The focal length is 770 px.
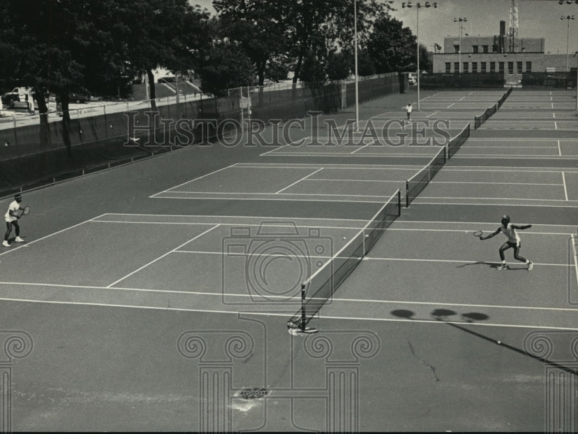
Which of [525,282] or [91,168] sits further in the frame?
[91,168]

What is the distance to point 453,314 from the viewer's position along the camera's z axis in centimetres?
1772

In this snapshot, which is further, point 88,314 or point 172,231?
point 172,231

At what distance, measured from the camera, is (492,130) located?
59.9 m

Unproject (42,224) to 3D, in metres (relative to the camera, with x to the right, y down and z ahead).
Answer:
(-9.23, 0.29, 28.74)

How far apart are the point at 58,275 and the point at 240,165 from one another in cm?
2257

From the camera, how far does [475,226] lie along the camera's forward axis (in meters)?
27.2

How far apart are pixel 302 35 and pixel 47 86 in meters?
41.1

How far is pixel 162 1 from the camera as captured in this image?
60.9 metres

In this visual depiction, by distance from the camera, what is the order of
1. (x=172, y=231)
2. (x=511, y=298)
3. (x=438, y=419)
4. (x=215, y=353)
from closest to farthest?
1. (x=438, y=419)
2. (x=215, y=353)
3. (x=511, y=298)
4. (x=172, y=231)

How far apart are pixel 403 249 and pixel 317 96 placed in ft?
175

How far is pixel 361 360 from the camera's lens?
1504 centimetres

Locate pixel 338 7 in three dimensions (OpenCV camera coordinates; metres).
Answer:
(4.97, -20.87, 77.01)

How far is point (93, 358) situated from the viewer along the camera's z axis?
50.9ft

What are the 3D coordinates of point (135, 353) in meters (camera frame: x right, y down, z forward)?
(-3.14, 2.78, 15.70)

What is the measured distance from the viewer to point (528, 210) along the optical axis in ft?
97.5

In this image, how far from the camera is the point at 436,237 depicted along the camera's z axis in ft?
84.2

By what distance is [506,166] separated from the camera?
4132cm

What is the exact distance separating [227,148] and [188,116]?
3.75 meters

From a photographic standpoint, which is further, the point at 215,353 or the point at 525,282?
the point at 525,282

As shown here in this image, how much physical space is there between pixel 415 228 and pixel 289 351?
41.4 feet

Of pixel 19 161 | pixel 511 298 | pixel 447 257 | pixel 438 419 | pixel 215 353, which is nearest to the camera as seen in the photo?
pixel 438 419

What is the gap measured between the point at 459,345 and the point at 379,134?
4333cm
